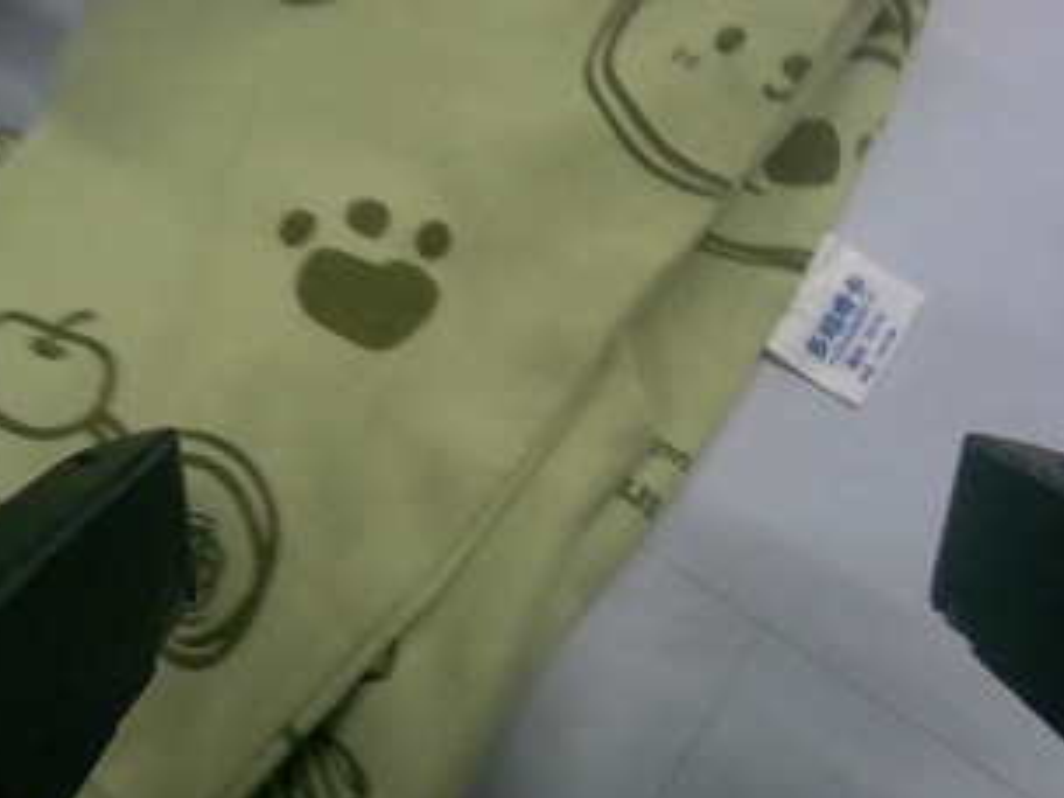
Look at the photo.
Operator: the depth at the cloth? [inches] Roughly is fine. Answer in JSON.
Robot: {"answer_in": 5}
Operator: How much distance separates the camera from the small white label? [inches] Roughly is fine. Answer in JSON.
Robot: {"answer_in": 5}
